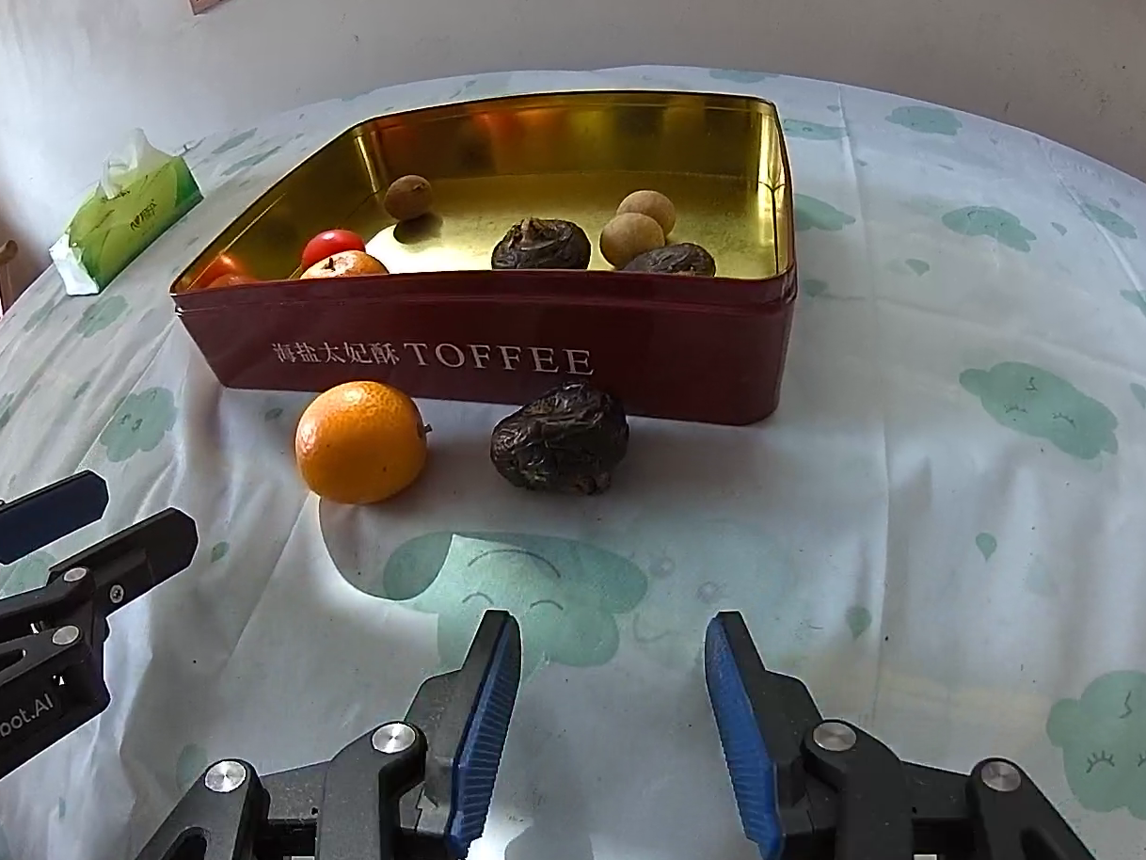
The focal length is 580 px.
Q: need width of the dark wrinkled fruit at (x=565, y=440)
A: 3.5 centimetres
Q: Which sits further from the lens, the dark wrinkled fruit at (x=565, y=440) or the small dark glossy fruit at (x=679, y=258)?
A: the small dark glossy fruit
